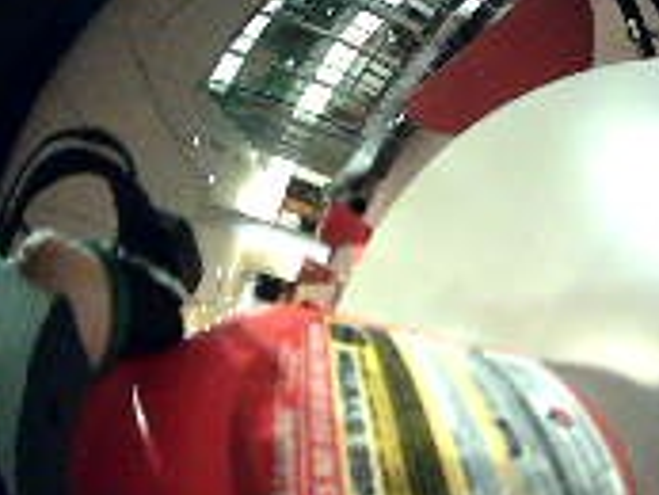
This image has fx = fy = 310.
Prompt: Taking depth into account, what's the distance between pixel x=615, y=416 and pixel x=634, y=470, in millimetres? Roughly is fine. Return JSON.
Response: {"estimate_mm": 27}

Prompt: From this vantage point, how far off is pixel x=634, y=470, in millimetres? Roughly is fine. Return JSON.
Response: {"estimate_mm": 56}

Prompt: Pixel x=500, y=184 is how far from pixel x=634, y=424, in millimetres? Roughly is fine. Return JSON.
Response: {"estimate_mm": 196}

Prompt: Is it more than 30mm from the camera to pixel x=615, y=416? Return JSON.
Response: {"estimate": true}

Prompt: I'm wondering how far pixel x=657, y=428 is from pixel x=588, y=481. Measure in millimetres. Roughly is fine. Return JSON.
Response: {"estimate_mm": 44}

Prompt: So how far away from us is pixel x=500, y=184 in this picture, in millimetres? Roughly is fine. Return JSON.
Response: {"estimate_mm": 217}

